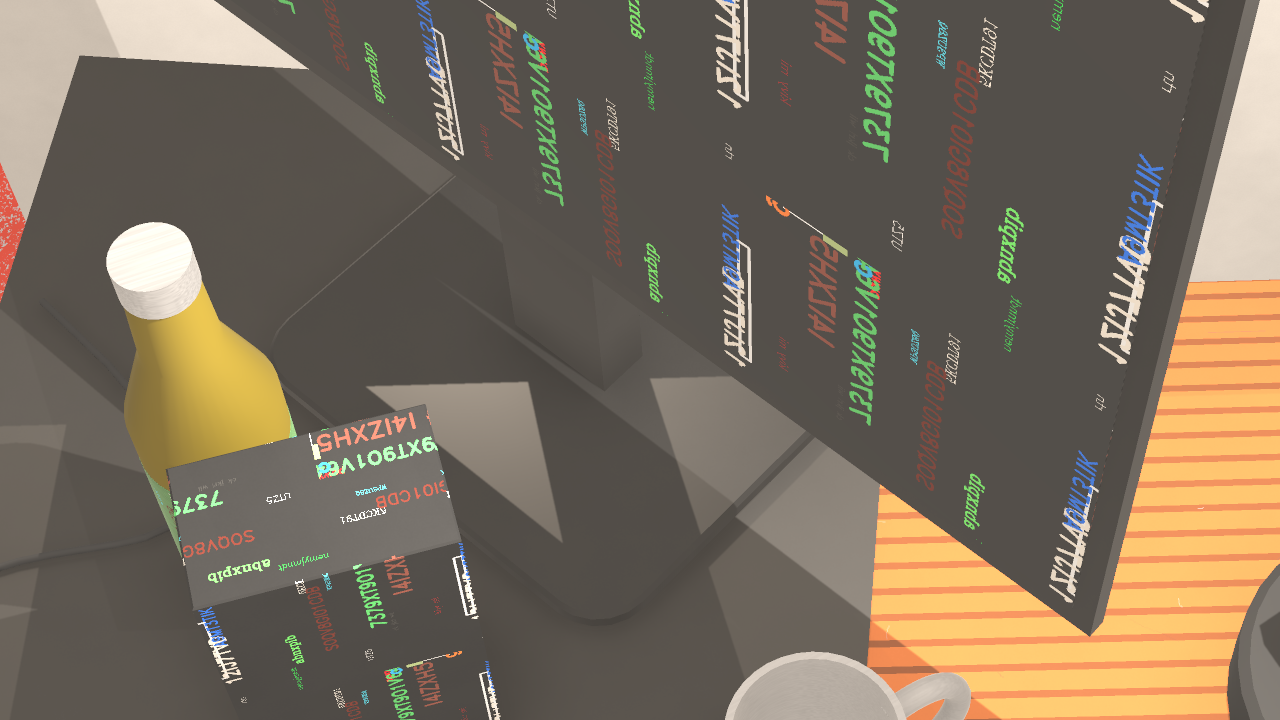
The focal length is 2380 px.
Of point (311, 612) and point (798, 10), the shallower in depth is point (798, 10).
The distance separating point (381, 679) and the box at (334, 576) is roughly 3.3 inches.
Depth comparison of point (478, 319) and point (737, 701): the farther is point (478, 319).
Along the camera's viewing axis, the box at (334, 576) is 32.7 inches out.
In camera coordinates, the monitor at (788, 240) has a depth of 32.3 inches.
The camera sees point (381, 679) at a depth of 35.5 inches.
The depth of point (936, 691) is 35.2 inches.
